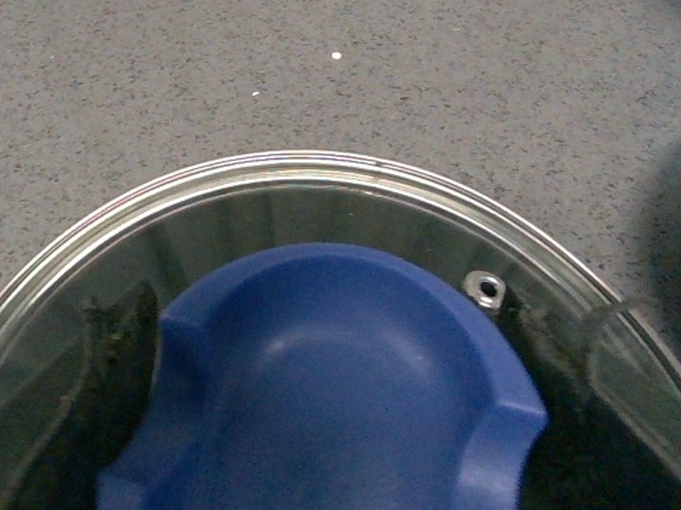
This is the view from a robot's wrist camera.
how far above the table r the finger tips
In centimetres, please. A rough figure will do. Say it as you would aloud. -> twelve centimetres
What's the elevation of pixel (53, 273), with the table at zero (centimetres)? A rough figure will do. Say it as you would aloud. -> eight centimetres
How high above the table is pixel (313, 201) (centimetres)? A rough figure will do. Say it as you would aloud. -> eight centimetres
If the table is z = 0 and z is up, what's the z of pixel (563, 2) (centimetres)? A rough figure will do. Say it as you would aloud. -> zero centimetres
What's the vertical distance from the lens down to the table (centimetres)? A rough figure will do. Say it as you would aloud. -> twenty-one centimetres
